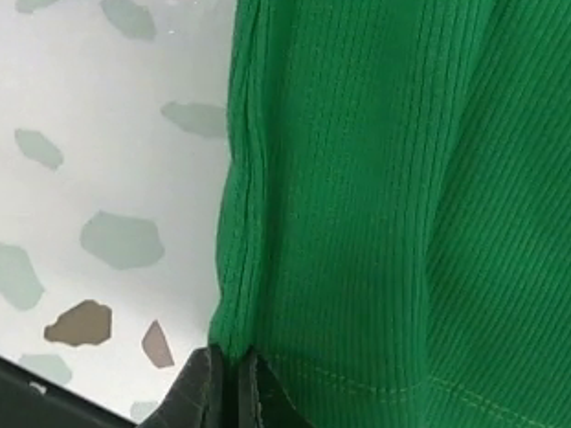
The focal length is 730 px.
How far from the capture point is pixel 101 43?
0.143 m

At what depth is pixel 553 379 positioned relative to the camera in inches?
6.25

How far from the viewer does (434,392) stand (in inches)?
6.48

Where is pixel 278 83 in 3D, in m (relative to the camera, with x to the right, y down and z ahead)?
(-0.002, -0.024, 0.139)

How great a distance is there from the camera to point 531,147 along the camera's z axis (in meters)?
0.140

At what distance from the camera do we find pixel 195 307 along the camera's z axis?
167 millimetres

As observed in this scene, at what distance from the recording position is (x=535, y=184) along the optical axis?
14.3 cm

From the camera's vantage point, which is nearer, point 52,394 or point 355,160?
point 355,160

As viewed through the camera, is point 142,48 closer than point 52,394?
Yes

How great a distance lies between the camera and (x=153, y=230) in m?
0.159

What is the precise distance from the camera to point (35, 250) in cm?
16.6

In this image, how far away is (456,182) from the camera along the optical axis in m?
0.144

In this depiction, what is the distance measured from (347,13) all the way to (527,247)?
58 mm

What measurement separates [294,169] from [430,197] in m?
0.027

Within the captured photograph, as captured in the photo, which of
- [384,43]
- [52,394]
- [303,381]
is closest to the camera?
[384,43]

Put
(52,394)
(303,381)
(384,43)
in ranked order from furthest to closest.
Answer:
(52,394) → (303,381) → (384,43)

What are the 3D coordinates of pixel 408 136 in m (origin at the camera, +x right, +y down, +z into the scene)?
(0.022, -0.014, 0.136)

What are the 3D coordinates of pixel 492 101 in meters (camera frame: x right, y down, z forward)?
(0.038, -0.020, 0.138)

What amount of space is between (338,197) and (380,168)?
10 millimetres

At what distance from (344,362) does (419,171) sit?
0.144 feet

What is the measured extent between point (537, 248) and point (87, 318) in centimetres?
10.3

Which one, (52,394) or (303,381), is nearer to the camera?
(303,381)
